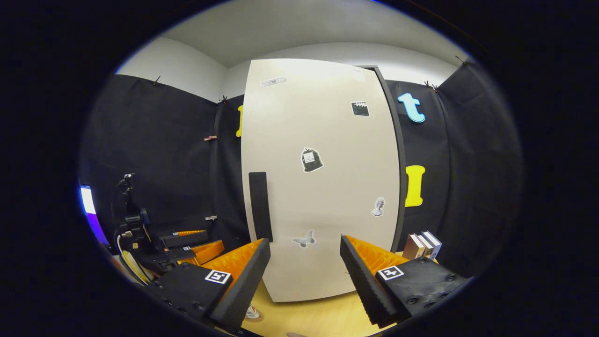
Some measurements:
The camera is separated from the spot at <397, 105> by 83.0 centimeters.
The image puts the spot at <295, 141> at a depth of 31.6 centimeters.
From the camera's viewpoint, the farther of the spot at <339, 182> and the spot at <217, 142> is the spot at <217, 142>.
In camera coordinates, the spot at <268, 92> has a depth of 32.2 centimeters.
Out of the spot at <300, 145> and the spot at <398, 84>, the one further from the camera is the spot at <398, 84>.
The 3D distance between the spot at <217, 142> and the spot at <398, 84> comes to 159.7 centimeters.
